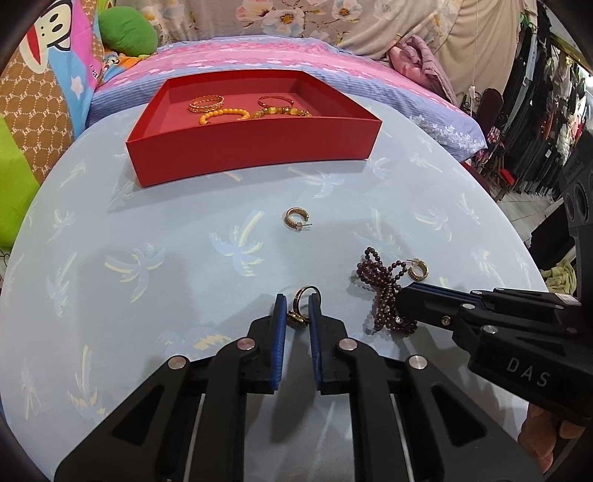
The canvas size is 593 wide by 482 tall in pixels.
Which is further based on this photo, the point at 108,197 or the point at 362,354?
the point at 108,197

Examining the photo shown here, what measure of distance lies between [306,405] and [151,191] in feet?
0.658

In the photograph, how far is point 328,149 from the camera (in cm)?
21.3

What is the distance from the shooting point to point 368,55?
0.920 meters

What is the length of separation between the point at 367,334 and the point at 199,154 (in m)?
0.185

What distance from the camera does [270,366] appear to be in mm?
72

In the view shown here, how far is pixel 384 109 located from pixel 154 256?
1.544 ft

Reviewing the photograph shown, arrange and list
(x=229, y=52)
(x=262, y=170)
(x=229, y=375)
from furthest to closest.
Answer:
(x=229, y=52) → (x=262, y=170) → (x=229, y=375)

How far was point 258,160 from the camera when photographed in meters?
0.197

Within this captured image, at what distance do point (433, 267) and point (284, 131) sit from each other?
17.1 centimetres

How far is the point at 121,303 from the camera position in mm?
111

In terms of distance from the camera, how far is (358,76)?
0.473 metres

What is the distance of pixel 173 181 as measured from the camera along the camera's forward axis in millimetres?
180

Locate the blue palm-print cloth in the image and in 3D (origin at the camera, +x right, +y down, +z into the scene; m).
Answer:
[166, 230], at (-0.096, -0.008, 0.150)

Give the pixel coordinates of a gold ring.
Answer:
(304, 300)

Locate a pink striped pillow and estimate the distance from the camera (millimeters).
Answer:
(259, 55), 495 millimeters

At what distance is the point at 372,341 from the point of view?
124mm

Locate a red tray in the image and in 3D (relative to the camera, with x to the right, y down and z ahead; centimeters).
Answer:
[252,145], at (-3.8, -8.2, 18.1)

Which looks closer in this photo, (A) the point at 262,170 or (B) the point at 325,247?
(B) the point at 325,247

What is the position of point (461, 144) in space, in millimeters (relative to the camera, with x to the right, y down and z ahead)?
(547, -318, 558)

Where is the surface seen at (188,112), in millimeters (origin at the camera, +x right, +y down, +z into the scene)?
(-161, -191, 273)
